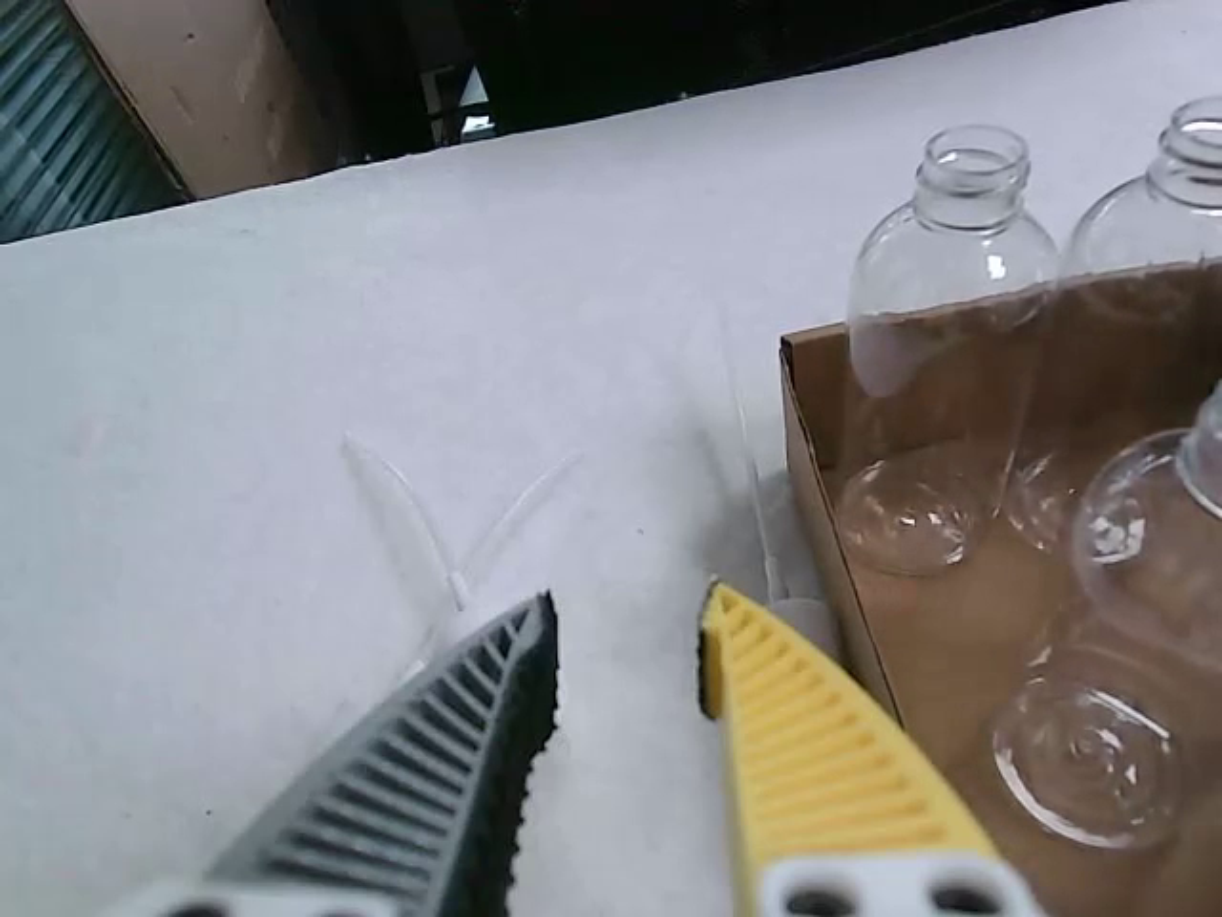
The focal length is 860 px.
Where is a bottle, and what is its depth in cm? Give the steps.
Position in the image: (940, 367)
Endpoints: (848, 326), (1032, 370)
Span in the image = sqrt((1032 - 848)**2 + (370 - 326)**2) = 189 px
Actual span ~ 4.2 cm
Depth = focal length * actual span / span in the image = 860 * 4.2 / 189 = 19.1 cm
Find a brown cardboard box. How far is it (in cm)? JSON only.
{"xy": [940, 644], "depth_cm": 21.7}
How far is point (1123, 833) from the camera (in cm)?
18.2
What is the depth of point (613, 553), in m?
0.253
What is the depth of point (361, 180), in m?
0.421
